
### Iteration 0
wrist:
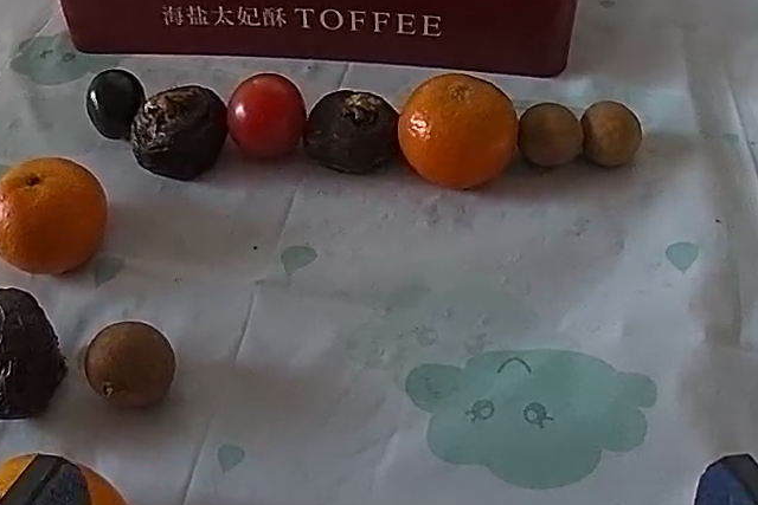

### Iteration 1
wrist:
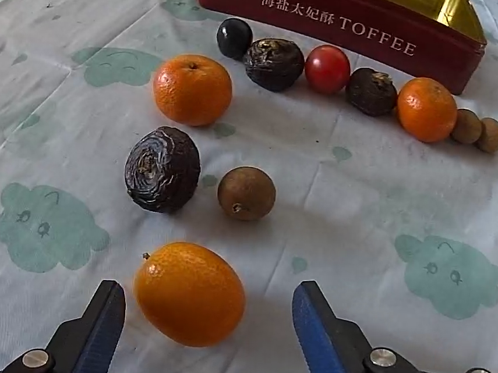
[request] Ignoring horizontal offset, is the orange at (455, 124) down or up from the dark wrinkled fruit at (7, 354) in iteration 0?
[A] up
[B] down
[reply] A
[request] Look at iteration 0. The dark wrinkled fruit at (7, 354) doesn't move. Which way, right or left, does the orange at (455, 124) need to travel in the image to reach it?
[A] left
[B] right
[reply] A
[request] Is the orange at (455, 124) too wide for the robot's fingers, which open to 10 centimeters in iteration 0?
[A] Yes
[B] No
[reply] B
